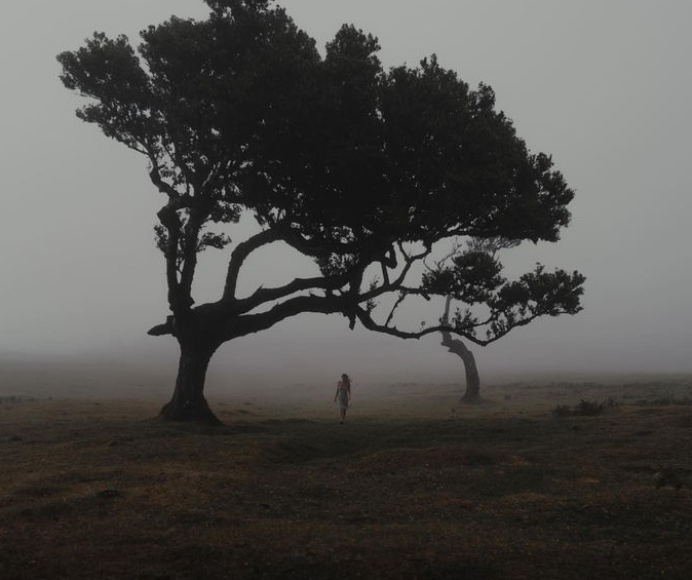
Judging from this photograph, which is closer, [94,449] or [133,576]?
[133,576]

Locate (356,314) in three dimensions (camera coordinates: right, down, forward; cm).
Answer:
(51, 117, 2651)

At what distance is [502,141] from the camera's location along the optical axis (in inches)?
889

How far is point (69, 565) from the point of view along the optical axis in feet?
27.2

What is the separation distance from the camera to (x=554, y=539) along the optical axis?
370 inches

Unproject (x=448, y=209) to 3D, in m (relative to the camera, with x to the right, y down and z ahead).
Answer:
(4.06, -3.18, 22.24)

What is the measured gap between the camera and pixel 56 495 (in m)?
12.4

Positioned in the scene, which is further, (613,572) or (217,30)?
(217,30)

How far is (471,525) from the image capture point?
10.4m

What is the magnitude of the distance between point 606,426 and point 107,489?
1825 centimetres

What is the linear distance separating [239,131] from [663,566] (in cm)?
1938

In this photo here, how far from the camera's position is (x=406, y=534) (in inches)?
383

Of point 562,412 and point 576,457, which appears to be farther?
point 562,412

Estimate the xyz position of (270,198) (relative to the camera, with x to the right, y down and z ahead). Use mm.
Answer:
(-3302, -3997, 24386)

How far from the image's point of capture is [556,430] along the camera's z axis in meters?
21.9

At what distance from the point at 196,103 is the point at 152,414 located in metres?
17.8

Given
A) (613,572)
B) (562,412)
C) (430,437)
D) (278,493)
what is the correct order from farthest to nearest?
(562,412), (430,437), (278,493), (613,572)

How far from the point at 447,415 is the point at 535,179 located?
16.0m

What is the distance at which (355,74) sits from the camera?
70.6 ft

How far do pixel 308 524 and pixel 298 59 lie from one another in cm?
1657

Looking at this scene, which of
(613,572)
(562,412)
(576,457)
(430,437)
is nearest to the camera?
(613,572)

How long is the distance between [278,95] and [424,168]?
20.4 ft

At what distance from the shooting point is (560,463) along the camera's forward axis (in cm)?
1550
